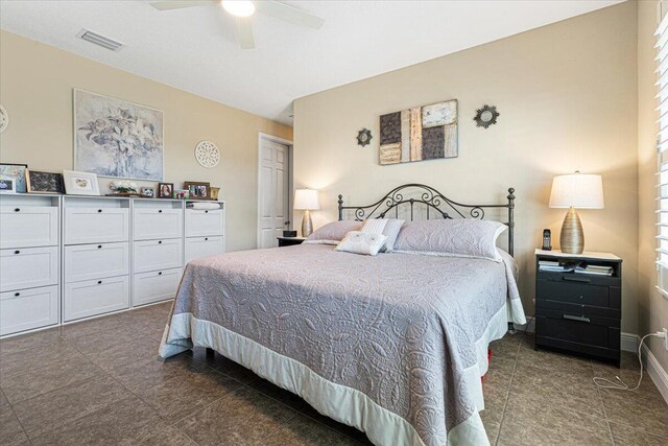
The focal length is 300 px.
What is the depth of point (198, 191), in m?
3.986
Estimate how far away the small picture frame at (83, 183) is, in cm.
297.1
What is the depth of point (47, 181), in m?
2.811
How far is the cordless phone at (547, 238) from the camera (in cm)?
243.8
